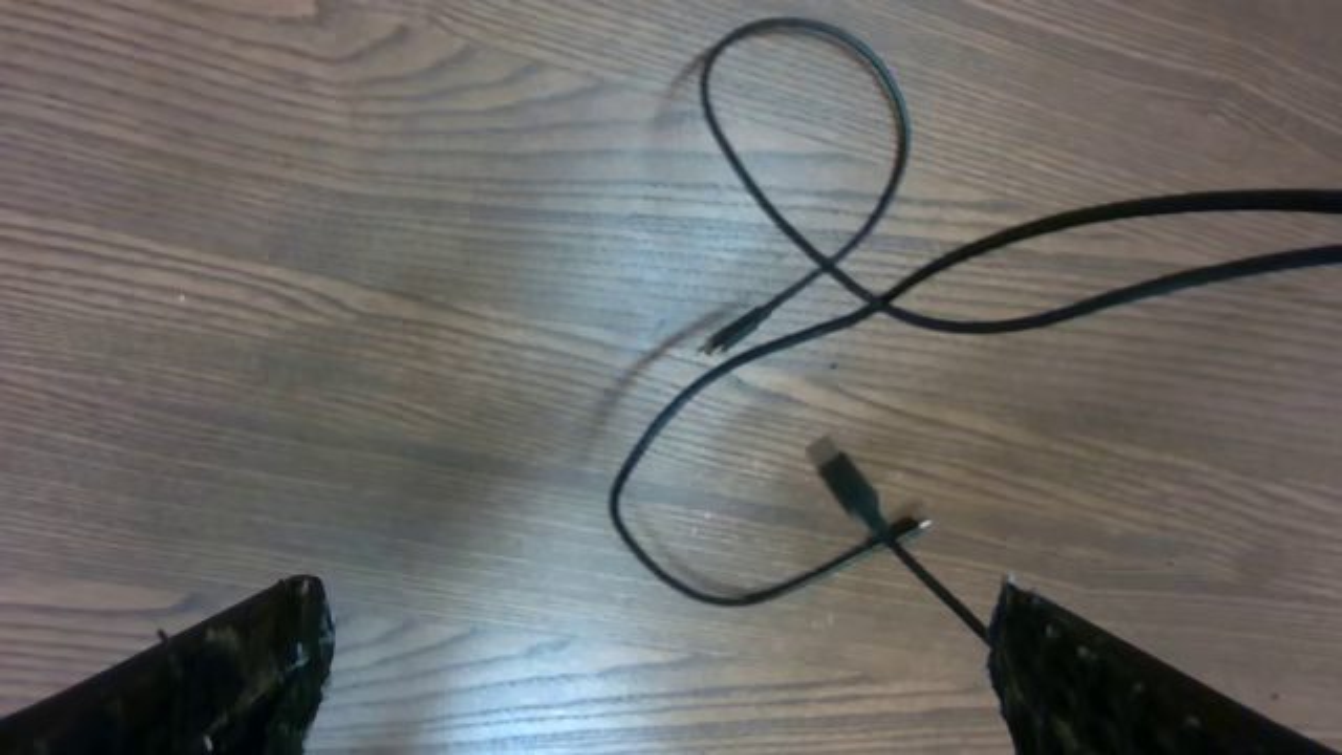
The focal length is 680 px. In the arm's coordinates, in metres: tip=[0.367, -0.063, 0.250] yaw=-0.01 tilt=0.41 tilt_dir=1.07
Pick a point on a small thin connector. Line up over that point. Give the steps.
Small thin connector: pixel (734, 334)
Going straight down, the gripper lands at: (568, 396)
Gap right in the image ≈ 0.085 m
Gap up in the image ≈ 0.033 m
Image right, in the arm's axes = (cos(yaw), sin(yaw)) = (cos(-0.01), sin(-0.01)) = (1.000, -0.010)
Image up, in the arm's axes = (-sin(yaw), cos(yaw)) = (0.010, 1.000)
Move = gap right × image right + gap up × image up = 0.085 × (1.000, -0.010) + 0.033 × (0.010, 1.000) = (0.085, 0.032) m
Target = tip + move = (0.367, -0.063) + (0.085, 0.032) = (0.452, -0.031) m
Distance to move = √(0.085² + 0.032²) = 0.091 m
Lined up before moving (within 0.02 m)? 0.091 ≥ 0.02, so no
